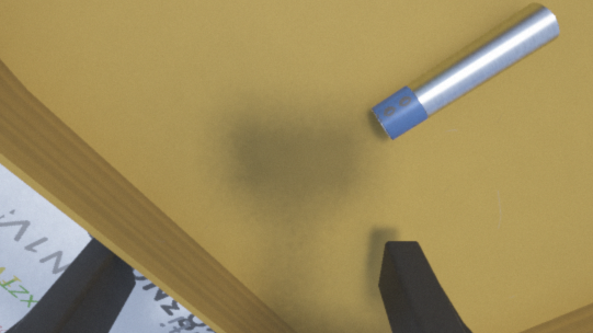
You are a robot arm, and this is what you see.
Is the tray at 289,151 further away from the camera than the battery at 468,69? Yes or no? yes
Estimate the true distance between the tray at 289,151 and point 372,4. [cm] approx. 4.5 centimetres
How far off is point 373,247 from whoever took this picture? [cm] approx. 11.6 centimetres
What depth does the camera see point 25,310 at? [cm] approx. 13.2 centimetres
How far is point 372,4 from me, looking through this camera? [cm] approx. 7.9 centimetres
How far apart are point 373,247 and the battery at 468,69 in real space, point to point? [cm] approx. 6.5 centimetres
In this photo, does point 300,236 lie less than 28 centimetres from the point the shot was taken from? Yes or no? yes
